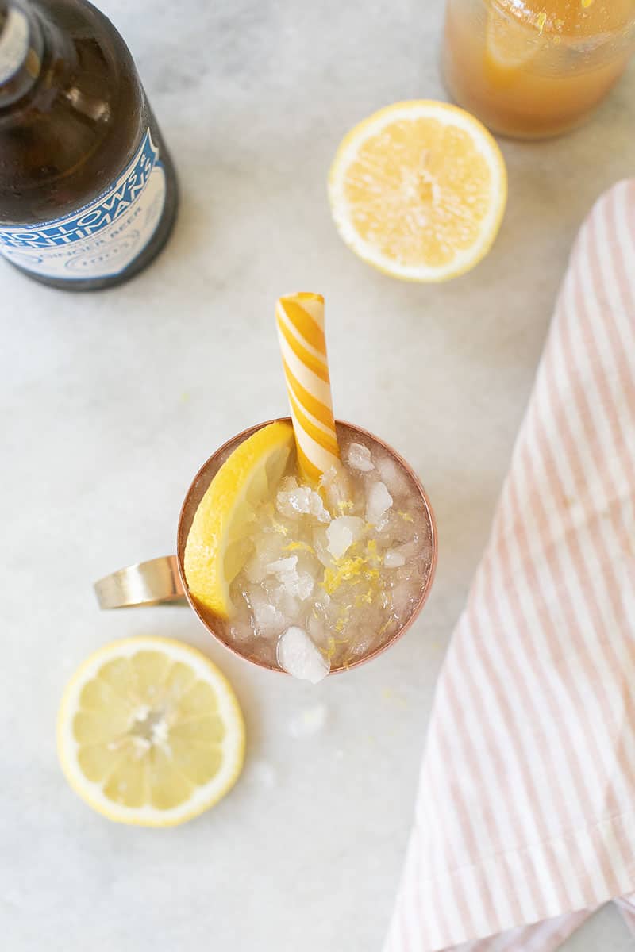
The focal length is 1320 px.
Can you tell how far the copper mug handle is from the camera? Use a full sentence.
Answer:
The depth at the copper mug handle is 45.2 cm.
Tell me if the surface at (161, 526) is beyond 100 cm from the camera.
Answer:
No.
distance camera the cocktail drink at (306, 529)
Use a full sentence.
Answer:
By my estimate, the cocktail drink at (306, 529) is 43.7 cm from the camera.
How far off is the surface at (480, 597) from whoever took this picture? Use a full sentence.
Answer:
The depth of the surface at (480, 597) is 50.0 cm.
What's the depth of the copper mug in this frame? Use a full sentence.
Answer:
The copper mug appears at a camera distance of 45.3 cm.
